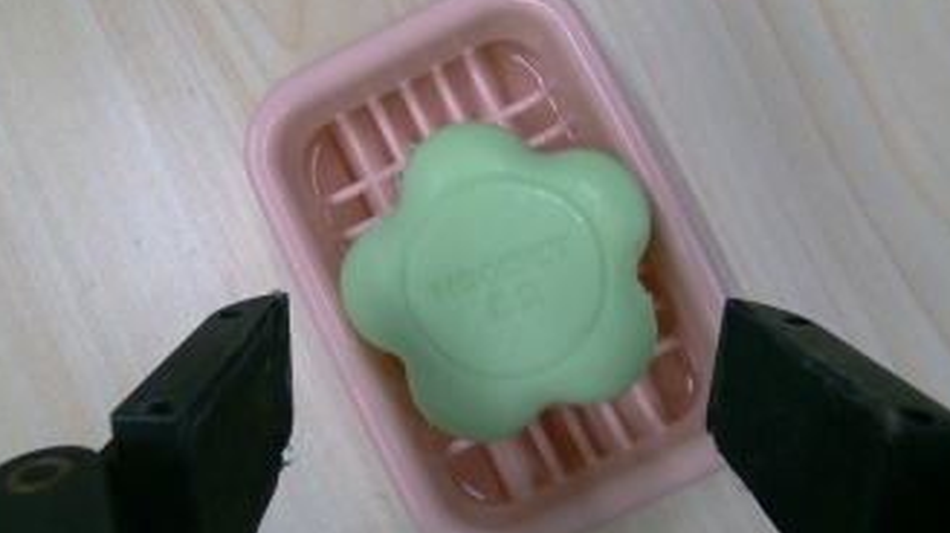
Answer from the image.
What would you say the width of the green flower-shaped soap @ 496,279 is?
Answer:
Around 6.0 centimeters
The pink slatted soap dish @ 305,126 — depth?
Answer:
Around 14.9 centimeters
I'd like the distance from the camera to the green flower-shaped soap @ 496,279.
Answer:
Around 12.1 centimeters
I need the actual distance from the pink slatted soap dish @ 305,126 to the green flower-shaped soap @ 496,279, not the on-screen one.
Answer:
Around 6.3 centimeters
